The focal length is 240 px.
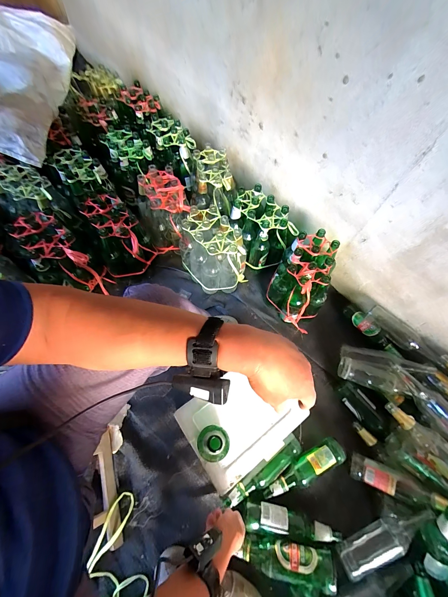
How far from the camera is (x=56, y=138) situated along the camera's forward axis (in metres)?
0.931

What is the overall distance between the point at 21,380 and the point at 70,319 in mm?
171

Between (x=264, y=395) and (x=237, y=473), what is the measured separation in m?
0.434

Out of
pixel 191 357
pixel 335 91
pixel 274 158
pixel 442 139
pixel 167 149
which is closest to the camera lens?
pixel 191 357

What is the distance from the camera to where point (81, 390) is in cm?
35.2

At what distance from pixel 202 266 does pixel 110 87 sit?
3.121ft

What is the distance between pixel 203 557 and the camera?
387 mm

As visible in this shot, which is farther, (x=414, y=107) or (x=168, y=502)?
(x=168, y=502)

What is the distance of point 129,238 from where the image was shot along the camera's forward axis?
0.800 meters

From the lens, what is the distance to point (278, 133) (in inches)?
32.58

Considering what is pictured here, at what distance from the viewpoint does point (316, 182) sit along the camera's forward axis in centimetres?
80.6

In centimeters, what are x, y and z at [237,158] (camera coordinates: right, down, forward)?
(5.8, -59.8, 103.5)

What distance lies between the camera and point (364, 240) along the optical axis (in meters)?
0.780

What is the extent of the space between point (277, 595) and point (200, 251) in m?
0.973

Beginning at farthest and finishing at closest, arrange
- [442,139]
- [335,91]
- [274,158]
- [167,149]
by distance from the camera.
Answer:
1. [167,149]
2. [274,158]
3. [335,91]
4. [442,139]

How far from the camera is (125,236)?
0.796 m

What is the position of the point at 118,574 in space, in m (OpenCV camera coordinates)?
(-0.259, 0.677, 0.594)

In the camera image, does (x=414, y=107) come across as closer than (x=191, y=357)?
No

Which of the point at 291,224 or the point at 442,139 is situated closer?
the point at 442,139

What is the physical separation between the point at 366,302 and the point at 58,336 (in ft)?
3.147

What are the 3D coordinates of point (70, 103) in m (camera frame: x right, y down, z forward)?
(-0.646, -0.822, 1.021)

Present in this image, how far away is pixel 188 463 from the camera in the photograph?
0.705 metres

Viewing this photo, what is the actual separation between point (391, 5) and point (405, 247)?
51.4cm
